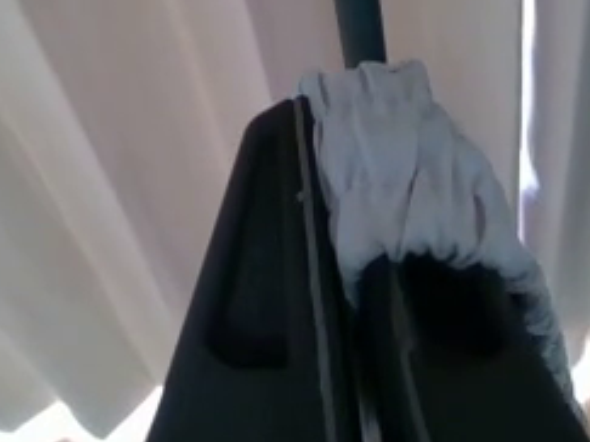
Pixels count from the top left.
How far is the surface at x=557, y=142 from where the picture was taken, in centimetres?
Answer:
67.7cm.
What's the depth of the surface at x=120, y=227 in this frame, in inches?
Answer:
30.3in.
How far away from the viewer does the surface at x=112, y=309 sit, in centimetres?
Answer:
88.6cm.
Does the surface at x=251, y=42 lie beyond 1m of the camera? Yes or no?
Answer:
No.
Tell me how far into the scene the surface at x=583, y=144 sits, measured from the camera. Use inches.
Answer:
26.7in.
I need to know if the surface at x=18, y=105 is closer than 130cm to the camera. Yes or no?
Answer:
Yes.
